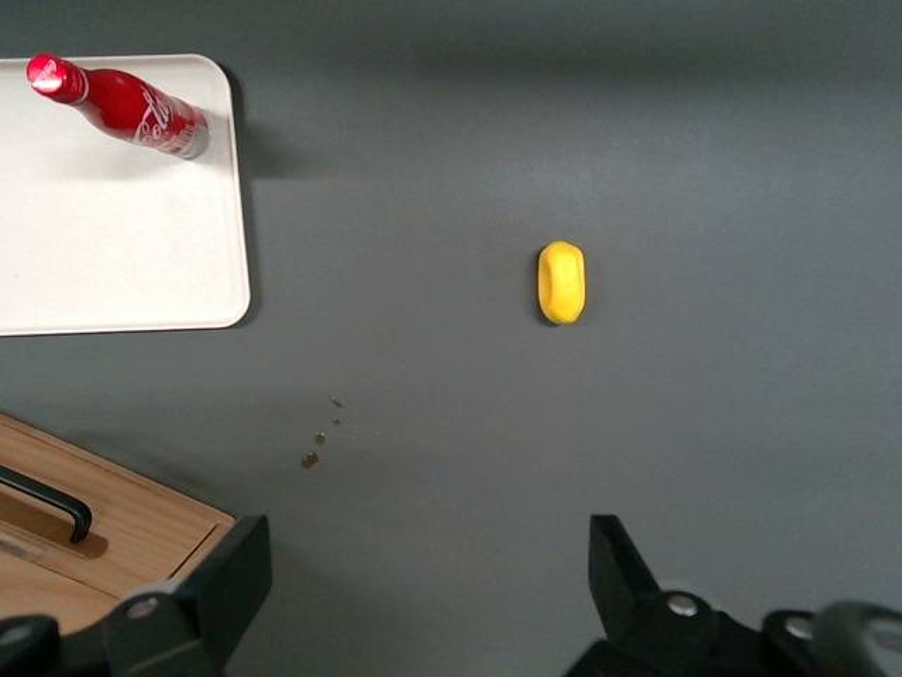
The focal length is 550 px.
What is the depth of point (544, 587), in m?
0.629
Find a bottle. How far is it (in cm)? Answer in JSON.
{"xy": [123, 103], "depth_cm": 40.6}
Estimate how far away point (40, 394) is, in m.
0.577
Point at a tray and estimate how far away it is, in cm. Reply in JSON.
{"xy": [112, 255], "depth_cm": 55.4}
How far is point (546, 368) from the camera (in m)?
0.586
